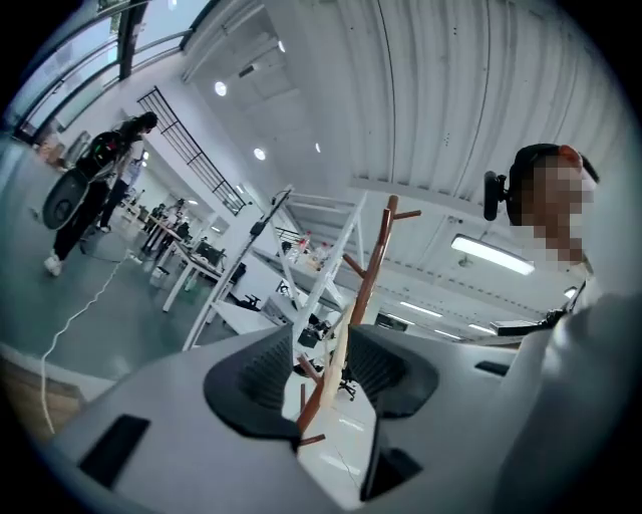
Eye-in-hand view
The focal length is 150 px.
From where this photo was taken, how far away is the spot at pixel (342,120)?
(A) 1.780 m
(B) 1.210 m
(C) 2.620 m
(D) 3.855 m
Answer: B
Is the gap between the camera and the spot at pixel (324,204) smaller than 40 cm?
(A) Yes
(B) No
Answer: B
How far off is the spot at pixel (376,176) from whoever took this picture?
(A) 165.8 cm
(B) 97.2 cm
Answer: A
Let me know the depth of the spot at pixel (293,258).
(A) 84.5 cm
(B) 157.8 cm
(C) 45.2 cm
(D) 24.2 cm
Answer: A
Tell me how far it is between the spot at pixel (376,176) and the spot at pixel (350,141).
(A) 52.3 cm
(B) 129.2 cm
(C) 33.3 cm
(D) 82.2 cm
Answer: A
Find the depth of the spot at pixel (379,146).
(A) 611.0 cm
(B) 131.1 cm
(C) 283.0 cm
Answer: B
